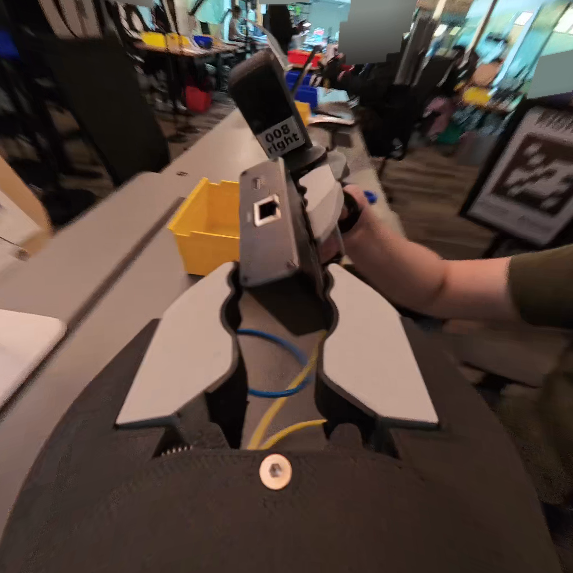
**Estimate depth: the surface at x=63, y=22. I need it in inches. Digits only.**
90.7

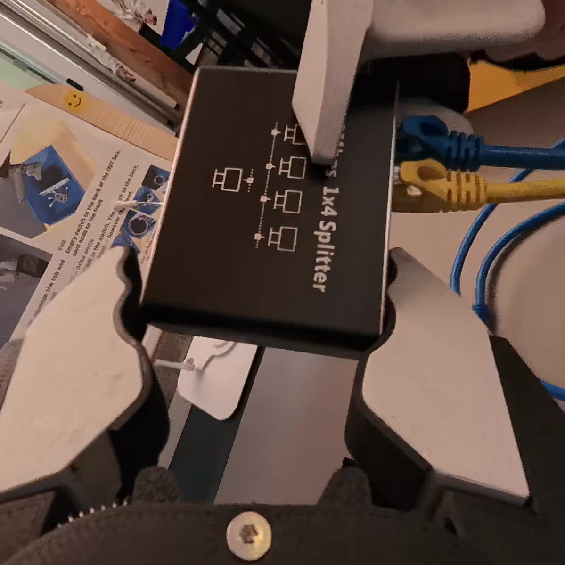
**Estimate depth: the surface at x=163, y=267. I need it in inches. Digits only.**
3.9

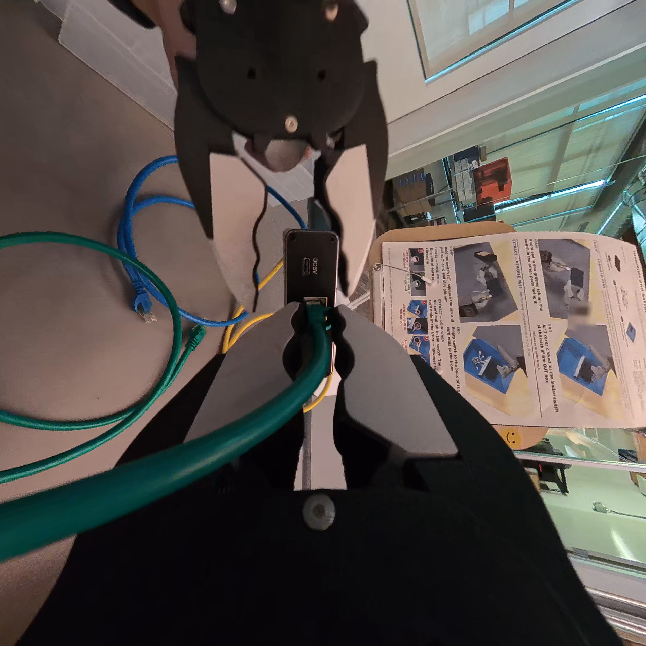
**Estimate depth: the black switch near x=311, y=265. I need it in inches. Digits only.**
5.5

